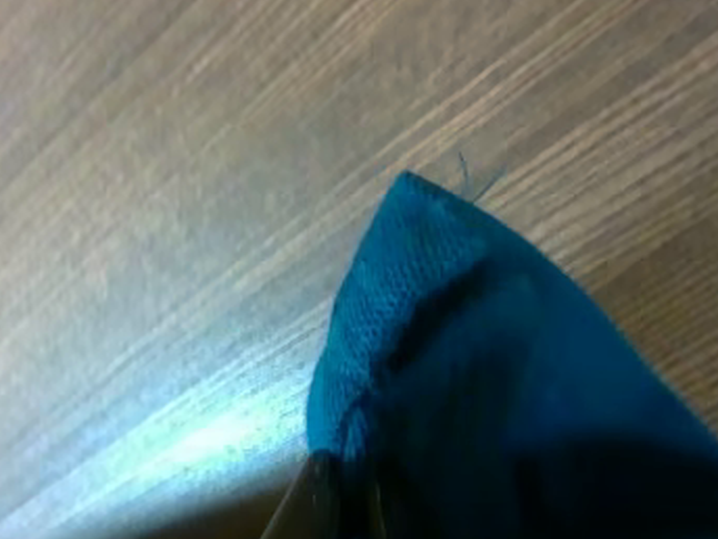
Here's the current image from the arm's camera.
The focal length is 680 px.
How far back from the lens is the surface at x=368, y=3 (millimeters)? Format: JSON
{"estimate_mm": 198}
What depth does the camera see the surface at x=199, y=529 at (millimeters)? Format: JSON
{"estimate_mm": 233}
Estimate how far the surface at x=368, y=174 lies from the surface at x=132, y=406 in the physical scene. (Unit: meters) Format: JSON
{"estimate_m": 0.128}
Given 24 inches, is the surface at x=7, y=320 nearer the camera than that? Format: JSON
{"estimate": true}
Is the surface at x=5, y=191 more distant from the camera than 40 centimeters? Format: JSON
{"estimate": false}
